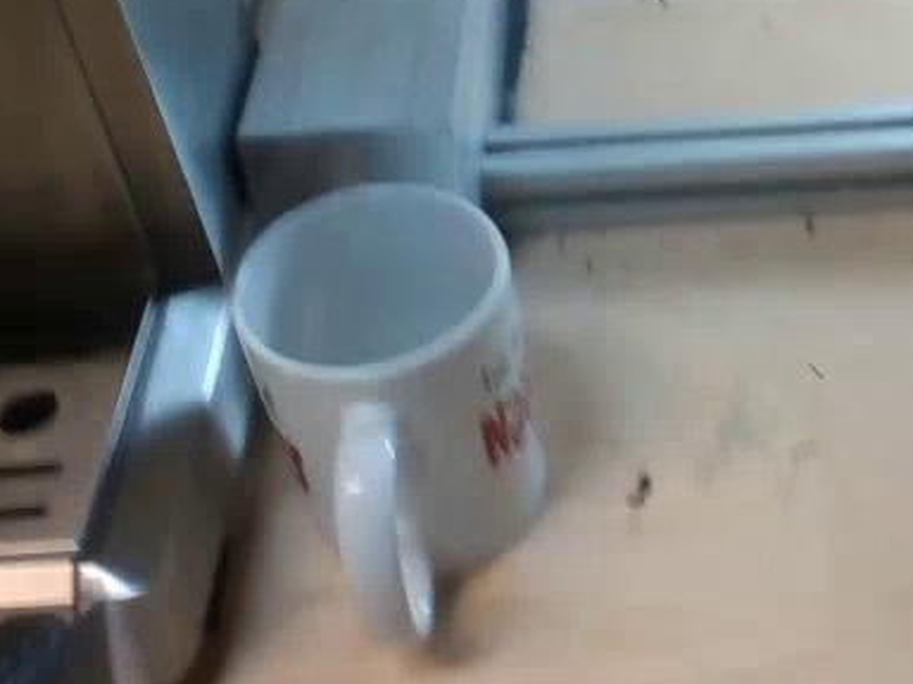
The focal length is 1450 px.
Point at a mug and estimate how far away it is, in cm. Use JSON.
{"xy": [388, 374], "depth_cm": 39.3}
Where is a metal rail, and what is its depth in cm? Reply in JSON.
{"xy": [792, 148], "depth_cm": 54.1}
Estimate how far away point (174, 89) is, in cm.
46.1
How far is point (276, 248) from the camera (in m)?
0.438
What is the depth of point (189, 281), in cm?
48.9
